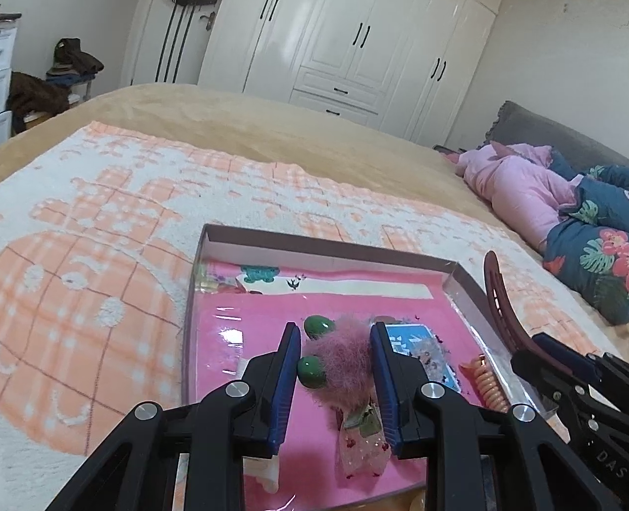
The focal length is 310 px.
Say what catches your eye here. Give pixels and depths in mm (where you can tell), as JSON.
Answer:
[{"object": "glittery clear clip", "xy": [364, 449]}, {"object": "orange-and-white blanket", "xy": [86, 251], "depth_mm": 223}, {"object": "fuzzy pink hair clip", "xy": [346, 365], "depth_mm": 112}, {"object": "orange coil hair tie", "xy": [485, 380]}, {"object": "pink-lined box", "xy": [324, 244], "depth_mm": 302}]

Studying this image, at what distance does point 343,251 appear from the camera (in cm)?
31.1

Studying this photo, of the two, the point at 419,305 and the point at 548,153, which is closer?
the point at 419,305

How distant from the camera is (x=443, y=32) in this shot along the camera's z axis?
6.796ft

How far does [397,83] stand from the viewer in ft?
7.74

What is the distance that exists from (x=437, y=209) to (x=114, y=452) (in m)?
0.70

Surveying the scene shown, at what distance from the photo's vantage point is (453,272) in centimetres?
36.1

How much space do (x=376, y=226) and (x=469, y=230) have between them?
0.985 feet

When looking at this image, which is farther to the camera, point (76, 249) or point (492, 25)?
point (492, 25)

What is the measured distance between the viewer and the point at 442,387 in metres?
0.08

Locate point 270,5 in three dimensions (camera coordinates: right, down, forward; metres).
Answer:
(-0.393, -1.999, 1.823)

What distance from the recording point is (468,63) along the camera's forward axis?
88.83 inches

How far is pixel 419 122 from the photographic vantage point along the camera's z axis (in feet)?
8.48

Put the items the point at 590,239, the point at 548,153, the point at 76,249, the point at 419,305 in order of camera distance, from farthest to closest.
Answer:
the point at 548,153 > the point at 590,239 > the point at 419,305 > the point at 76,249

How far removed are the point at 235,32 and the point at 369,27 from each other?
1105 millimetres

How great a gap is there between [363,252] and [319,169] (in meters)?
0.35

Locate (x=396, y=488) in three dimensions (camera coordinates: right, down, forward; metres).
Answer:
(0.049, 0.146, 0.145)

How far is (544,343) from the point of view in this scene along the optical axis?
0.508 feet
